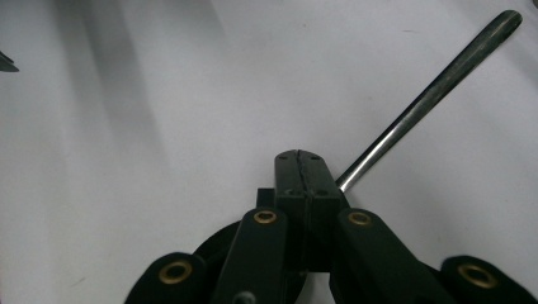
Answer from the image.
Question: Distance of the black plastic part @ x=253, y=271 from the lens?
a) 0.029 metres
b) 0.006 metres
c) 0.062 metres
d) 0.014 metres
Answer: c)

